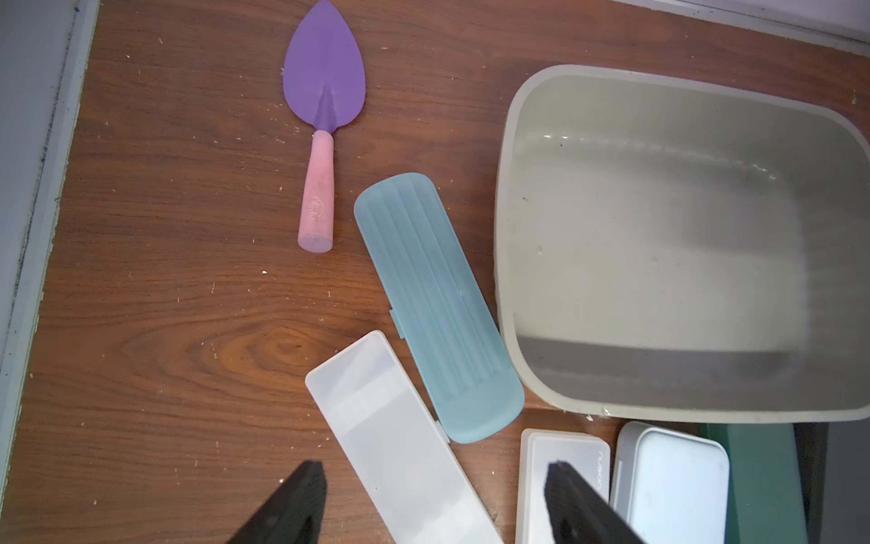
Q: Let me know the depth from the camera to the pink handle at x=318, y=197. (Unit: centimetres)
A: About 24.9 cm.
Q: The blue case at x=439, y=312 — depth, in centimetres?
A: It's roughly 26.6 cm from the lens.
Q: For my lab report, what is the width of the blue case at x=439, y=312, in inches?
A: roughly 3.1 in
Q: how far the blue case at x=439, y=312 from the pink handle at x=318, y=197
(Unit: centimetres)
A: Just about 13.4 cm.
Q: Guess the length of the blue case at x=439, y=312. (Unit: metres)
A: Maybe 0.224 m.
